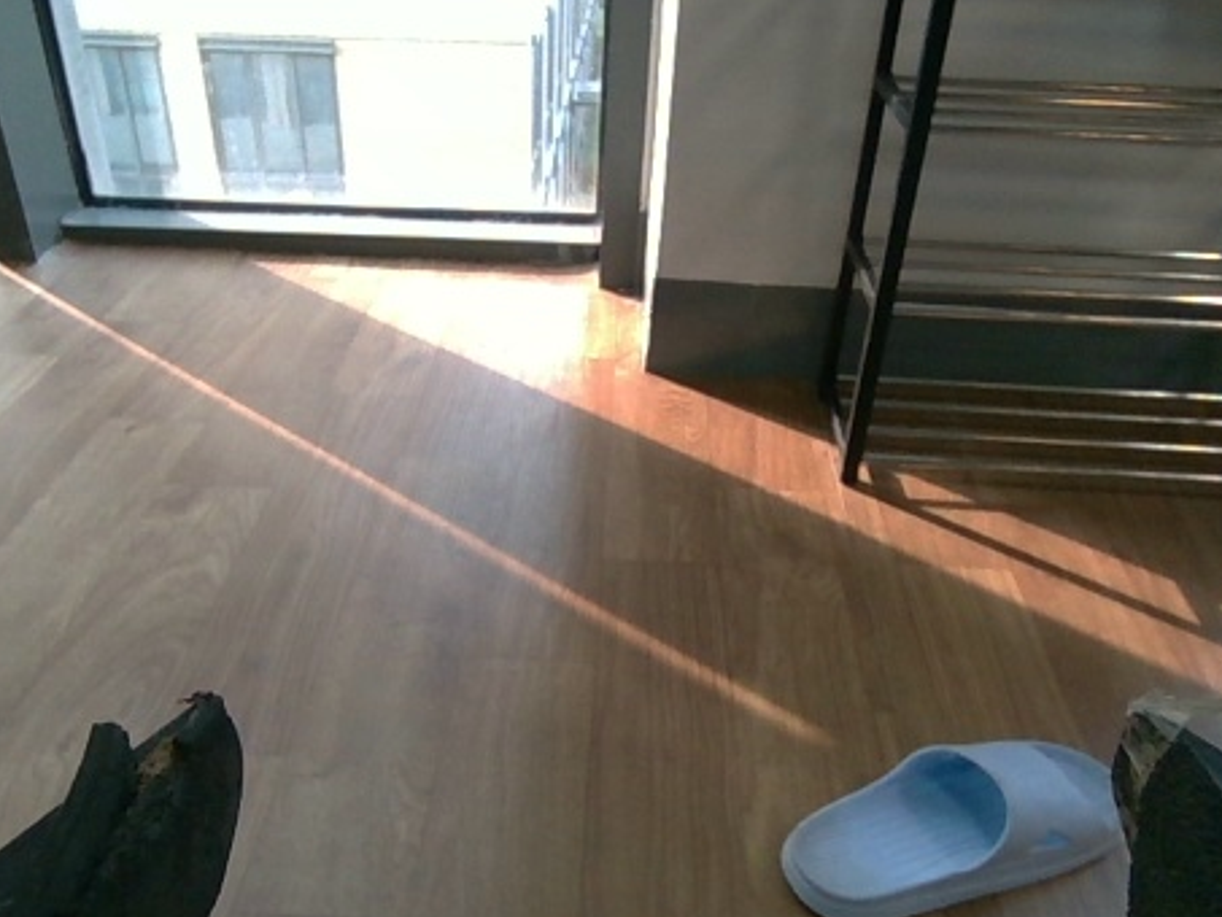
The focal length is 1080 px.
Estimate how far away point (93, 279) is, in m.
1.455
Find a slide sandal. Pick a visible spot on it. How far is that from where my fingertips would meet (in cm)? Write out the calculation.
Where the fingertips would meet: pixel (665, 736), depth: about 10.2 cm
Slide sandal: pixel (964, 823), depth: about 67.6 cm
Forward = object depth - fingertip depth = 67.6 - 10.2 = 57.4 cm
Right of the fingertips: about 23.9 cm
Down from the fingertips: about 17.7 cm
Straight-line distance = sqrt(forward^2 + right^2 + down^2) = sqrt(57.4^2 + 23.9^2 + 17.7^2) = 64.6 cm
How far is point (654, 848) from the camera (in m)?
0.689
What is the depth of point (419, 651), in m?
0.828
